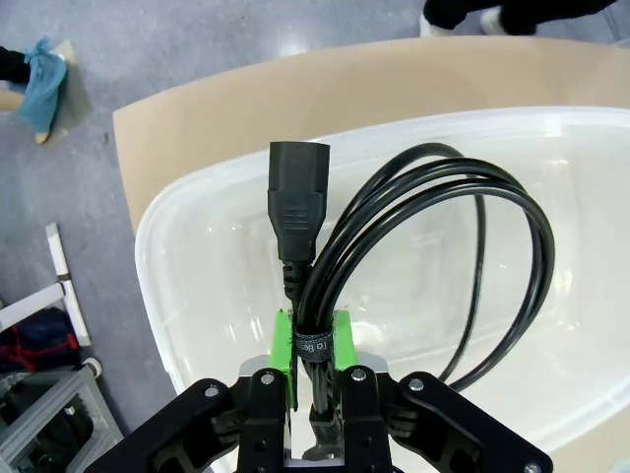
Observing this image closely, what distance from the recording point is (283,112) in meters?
0.252

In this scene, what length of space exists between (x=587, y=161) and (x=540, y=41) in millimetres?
117

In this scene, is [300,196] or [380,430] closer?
[380,430]

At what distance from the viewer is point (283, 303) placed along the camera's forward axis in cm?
26.1

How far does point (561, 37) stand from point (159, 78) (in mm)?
1543

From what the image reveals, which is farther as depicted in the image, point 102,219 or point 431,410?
point 102,219

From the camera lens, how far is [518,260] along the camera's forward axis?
0.882ft

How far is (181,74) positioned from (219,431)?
1.240m

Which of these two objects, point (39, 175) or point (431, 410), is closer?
point (431, 410)

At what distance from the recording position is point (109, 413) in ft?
3.865

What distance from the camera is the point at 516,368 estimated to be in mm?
287

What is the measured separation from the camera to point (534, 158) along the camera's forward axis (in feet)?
0.796

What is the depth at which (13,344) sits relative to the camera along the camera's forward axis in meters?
1.074

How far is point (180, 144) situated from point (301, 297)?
183 millimetres

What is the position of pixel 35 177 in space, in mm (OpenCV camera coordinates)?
(-1128, -267, 1121)

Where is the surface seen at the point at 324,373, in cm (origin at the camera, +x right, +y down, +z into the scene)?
(0.4, 5.4, 14.2)

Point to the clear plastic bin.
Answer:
[196, 296]

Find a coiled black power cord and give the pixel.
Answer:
(511, 216)

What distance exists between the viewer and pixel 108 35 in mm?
1037
